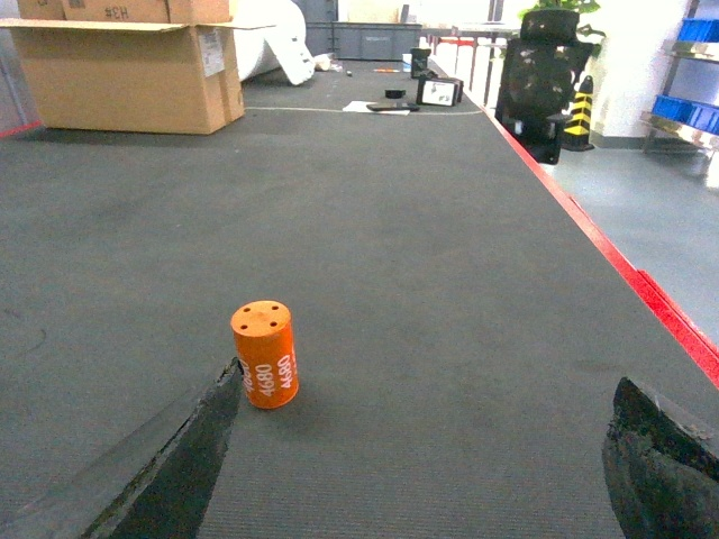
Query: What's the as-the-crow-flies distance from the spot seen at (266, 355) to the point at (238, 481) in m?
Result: 0.091 m
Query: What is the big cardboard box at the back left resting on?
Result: The dark grey table surface.
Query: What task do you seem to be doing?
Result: You seem to be reaching to pick up the small upright cylinder with your open gripper.
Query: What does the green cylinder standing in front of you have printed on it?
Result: The cylinder is orange, and it reads 4680.
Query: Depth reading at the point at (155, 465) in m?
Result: 0.071 m
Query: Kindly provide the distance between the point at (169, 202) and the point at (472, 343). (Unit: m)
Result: 0.577 m
